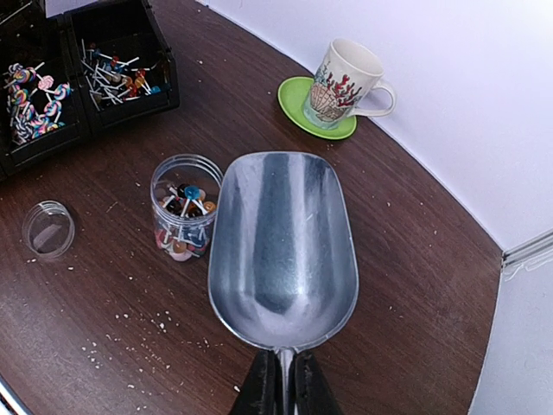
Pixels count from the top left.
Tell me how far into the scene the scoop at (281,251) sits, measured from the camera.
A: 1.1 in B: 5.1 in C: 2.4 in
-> B: 5.1 in
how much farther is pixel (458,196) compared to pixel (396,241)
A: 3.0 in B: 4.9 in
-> B: 4.9 in
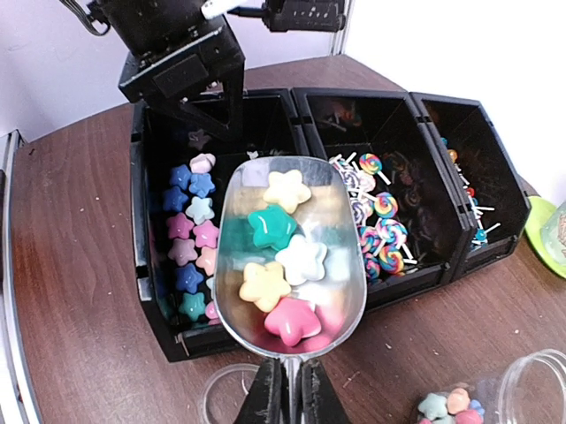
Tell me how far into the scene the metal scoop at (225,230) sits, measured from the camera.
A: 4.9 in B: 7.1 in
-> A: 4.9 in
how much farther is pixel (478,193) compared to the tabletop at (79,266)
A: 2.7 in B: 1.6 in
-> A: 2.7 in
